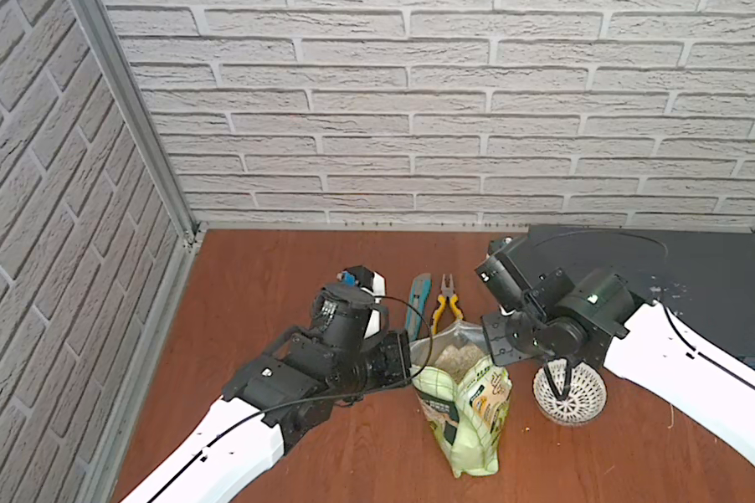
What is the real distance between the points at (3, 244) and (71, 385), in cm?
24.8
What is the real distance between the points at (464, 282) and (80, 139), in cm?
66.5
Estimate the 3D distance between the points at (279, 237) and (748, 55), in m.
0.909
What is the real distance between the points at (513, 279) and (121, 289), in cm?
76.2
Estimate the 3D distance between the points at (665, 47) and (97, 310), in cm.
99.7
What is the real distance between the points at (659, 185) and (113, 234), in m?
0.995
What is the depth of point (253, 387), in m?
0.543
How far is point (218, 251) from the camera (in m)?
1.210
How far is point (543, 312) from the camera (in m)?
0.587
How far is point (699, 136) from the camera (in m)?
1.111
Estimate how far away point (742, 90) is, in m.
1.030
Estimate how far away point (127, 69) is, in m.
0.988
